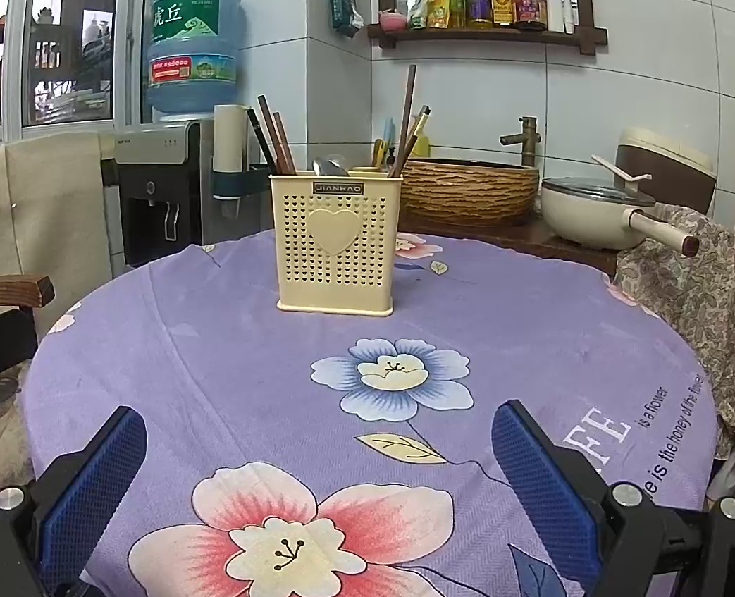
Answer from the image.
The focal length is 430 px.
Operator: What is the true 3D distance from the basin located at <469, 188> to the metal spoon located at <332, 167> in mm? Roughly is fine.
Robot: 567
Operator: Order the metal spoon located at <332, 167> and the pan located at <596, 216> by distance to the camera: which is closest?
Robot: metal spoon
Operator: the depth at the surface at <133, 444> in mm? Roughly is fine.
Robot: 97
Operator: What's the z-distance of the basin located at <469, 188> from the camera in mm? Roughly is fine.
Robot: 944
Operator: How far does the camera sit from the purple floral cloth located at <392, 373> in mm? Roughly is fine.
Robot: 377
